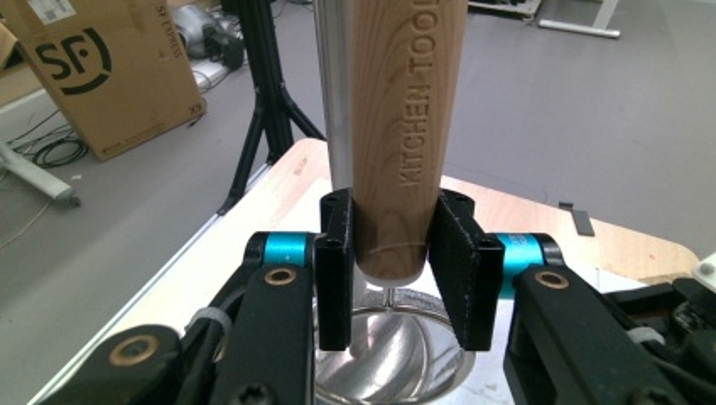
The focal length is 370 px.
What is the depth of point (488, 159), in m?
1.544
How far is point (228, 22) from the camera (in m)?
2.191
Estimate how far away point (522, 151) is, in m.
1.579
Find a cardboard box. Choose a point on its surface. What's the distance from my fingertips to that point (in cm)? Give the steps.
Where the fingertips would meet: at (389, 226), depth ≈ 11.4 cm
Cardboard box: at (100, 46), depth ≈ 134.2 cm
Forward = object depth - fingertip depth = 134.2 - 11.4 = 122.8 cm
Right of the fingertips ≈ -96.2 cm
Down from the fingertips ≈ -58.5 cm
Distance = sqrt(forward^2 + right^2 + down^2) = sqrt(122.8^2 + (-96.2)^2 + (-58.5)^2) = 166.6 cm
